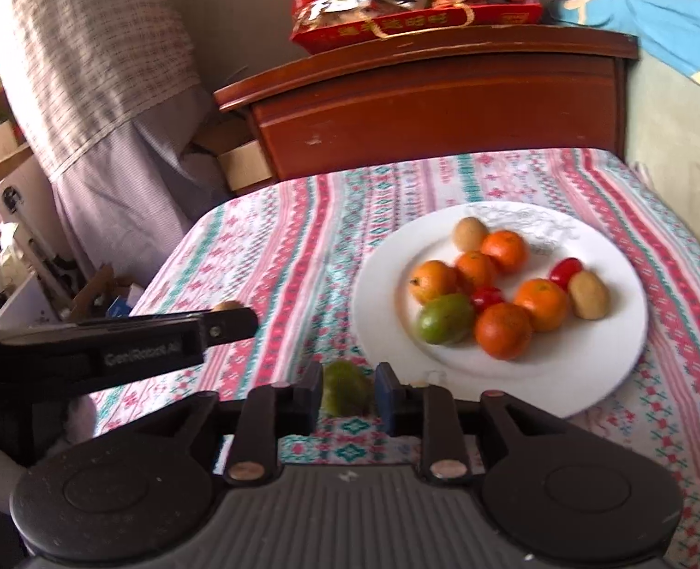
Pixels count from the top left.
Would you say pixel (182, 362) is behind pixel (395, 195), depth-wise, from the camera's view? True or false? false
Would you say pixel (163, 528) or pixel (386, 392) is farther from the camera? Tell me briefly. That's pixel (386, 392).
camera to pixel (345, 222) distance pls
I need it in centimeters. Tell me briefly. The camera is 34.4 cm from pixel (345, 222).
Find the depth of pixel (286, 341). I need it in centimeters. Tell me briefly. Looks like 24.5 cm.
